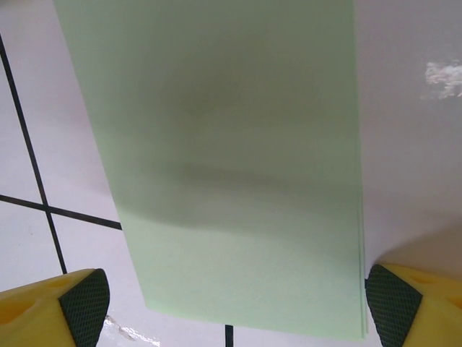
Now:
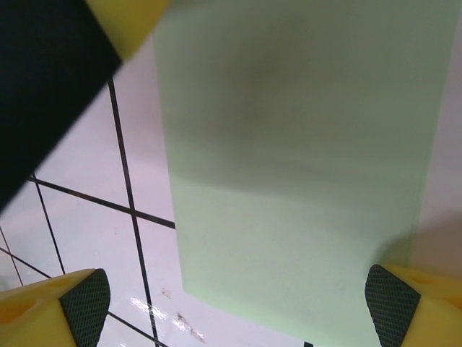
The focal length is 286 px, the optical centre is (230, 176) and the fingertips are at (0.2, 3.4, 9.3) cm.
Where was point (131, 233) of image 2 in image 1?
[48, 231]
